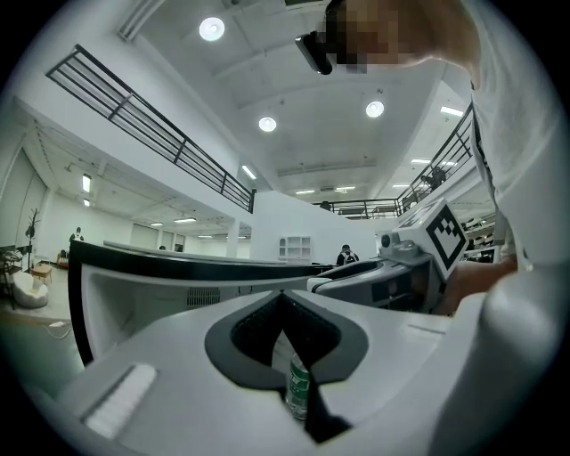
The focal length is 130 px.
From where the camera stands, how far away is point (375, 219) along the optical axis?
186.53 inches

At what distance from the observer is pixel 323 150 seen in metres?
5.459

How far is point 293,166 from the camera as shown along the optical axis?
6.707 m

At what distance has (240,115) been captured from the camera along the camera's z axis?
155.27 inches

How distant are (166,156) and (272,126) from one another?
3097 millimetres

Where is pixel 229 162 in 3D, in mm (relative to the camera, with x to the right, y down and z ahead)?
(-1770, -2083, 4189)

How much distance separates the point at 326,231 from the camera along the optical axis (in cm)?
401.0

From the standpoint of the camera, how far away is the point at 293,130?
4.634 metres

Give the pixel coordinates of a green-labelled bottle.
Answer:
(299,386)

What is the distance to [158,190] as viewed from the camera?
2.403 meters

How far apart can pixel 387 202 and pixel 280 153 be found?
555.2cm

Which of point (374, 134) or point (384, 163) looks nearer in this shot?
point (374, 134)

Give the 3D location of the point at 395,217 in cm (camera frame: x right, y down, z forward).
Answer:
(503.3, -24.8, 484.1)

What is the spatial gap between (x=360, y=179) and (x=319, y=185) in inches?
98.18

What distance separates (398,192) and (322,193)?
4.943 metres

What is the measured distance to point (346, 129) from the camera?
4277 millimetres

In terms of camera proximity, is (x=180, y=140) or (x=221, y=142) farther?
(x=221, y=142)

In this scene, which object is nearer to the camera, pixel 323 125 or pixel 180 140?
pixel 180 140
